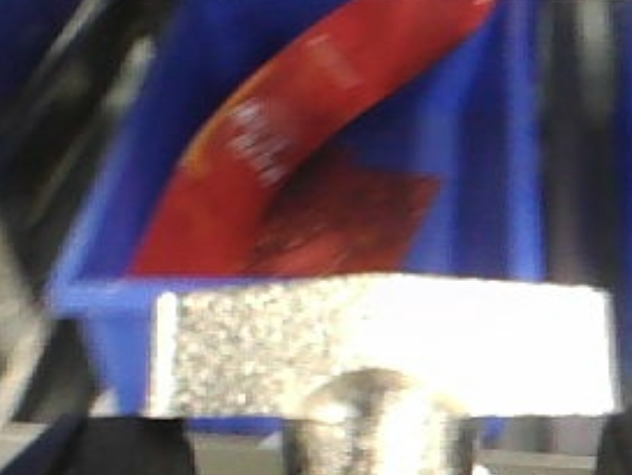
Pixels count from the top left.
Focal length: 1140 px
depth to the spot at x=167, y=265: 96.2cm
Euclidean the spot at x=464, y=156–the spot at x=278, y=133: 20.3cm
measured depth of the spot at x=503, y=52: 107.4cm
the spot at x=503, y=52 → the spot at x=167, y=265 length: 38.0cm
